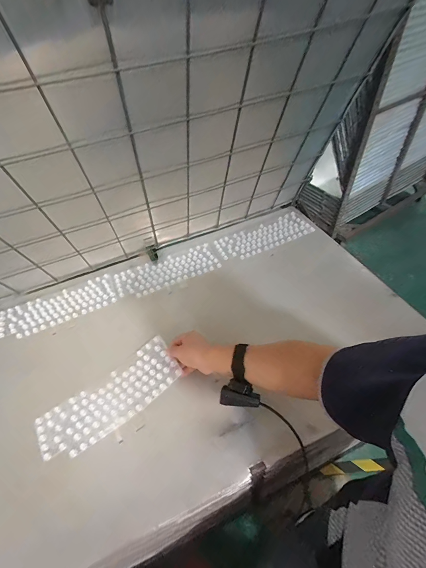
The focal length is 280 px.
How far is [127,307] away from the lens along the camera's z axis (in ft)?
2.429

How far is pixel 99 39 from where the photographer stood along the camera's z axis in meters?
0.325

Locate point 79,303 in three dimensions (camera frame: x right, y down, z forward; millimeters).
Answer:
(-357, 53, 754)

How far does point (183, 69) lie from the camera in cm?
39.5

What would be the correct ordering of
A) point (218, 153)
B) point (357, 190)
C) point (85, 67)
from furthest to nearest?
point (357, 190), point (218, 153), point (85, 67)

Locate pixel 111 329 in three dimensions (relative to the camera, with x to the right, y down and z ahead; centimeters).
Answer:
(-25.5, 11.5, 71.0)

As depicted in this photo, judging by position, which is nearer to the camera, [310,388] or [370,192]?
[310,388]

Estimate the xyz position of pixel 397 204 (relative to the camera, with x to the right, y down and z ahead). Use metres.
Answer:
(1.047, -0.452, 1.595)

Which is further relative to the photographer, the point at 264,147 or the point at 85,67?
the point at 264,147

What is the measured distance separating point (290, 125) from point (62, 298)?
2.349ft

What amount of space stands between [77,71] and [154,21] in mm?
110

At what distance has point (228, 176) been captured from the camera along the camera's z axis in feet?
2.212

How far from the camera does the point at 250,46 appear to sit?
404 millimetres

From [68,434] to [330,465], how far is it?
1.570ft

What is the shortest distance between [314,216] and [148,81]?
1.338 meters

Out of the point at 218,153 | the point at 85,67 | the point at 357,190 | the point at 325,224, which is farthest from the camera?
the point at 325,224

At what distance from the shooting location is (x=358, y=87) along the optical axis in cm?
58.7

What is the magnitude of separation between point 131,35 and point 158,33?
0.033m

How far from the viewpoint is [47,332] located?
698 mm

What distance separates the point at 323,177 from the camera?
1.382 metres

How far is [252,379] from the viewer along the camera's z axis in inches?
18.85

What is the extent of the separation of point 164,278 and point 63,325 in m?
0.282
